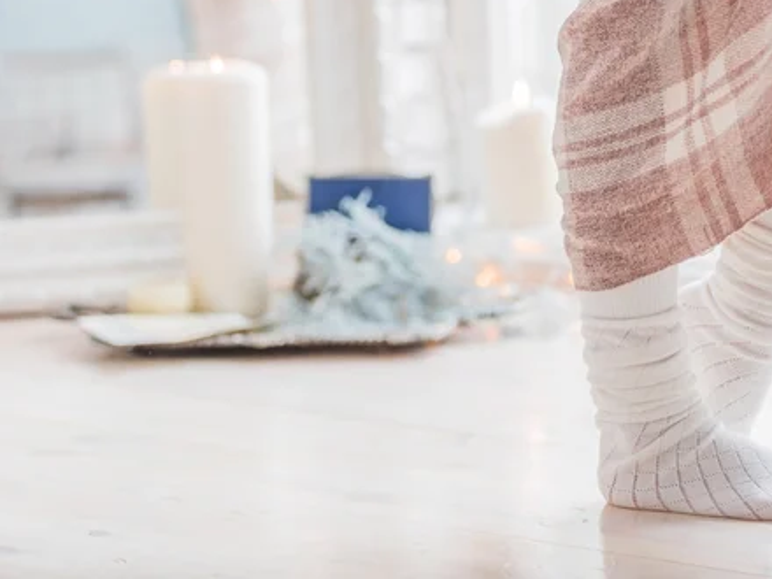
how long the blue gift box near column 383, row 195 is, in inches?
5.2 inches.
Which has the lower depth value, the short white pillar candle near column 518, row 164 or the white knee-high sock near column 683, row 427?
The white knee-high sock.
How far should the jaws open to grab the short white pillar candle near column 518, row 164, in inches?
3.1 inches.
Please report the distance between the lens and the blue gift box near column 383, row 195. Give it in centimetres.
238.2 centimetres.
